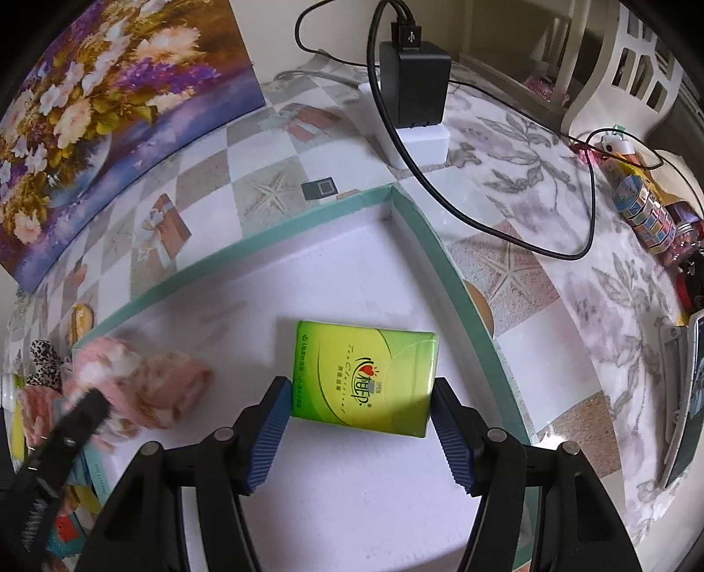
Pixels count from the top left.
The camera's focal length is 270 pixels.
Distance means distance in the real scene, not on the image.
The spot at pixel (436, 364) lies at a distance from the spot at pixel (581, 336) of about 11.5 cm.
Along the camera's viewing axis, the spot at pixel (487, 309) is 15.4 cm out.
The distance between the camera and the spot at pixel (433, 397) comes out to 10.8 cm.
